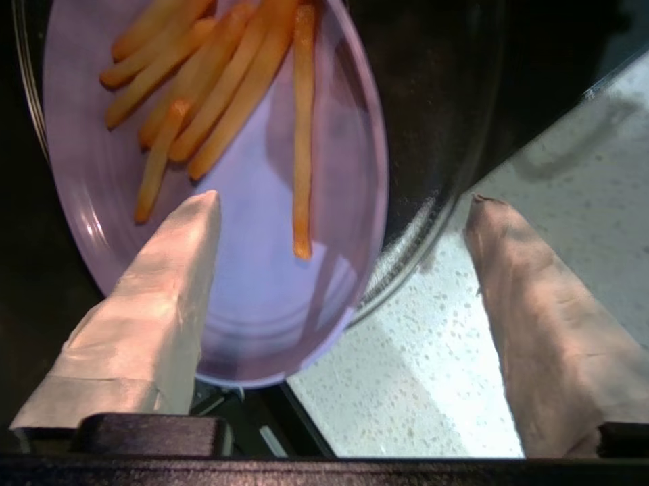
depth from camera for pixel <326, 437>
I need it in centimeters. About 30.4 centimeters from the camera.
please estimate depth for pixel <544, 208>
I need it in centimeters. 19.0 centimeters or so.
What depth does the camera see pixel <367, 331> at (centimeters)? It's 26.7 centimeters away.
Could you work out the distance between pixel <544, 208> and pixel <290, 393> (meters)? Straight line: 0.212 meters.
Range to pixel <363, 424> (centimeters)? About 28.5 centimeters.
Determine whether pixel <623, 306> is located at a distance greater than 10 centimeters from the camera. yes
